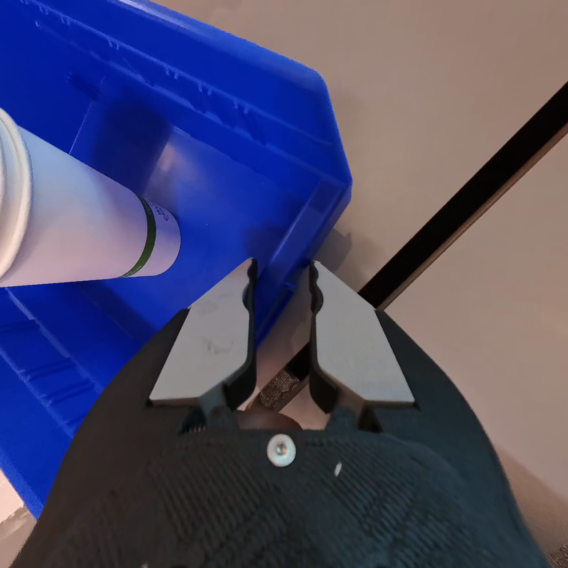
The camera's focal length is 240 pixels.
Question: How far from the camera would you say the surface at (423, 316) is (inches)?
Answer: 6.2

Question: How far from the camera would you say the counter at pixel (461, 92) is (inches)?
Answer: 6.0

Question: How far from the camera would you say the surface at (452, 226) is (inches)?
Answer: 6.1

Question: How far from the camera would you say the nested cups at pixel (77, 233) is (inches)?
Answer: 4.8

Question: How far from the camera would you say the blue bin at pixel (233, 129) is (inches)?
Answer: 5.4

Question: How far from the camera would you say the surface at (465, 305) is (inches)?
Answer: 5.9

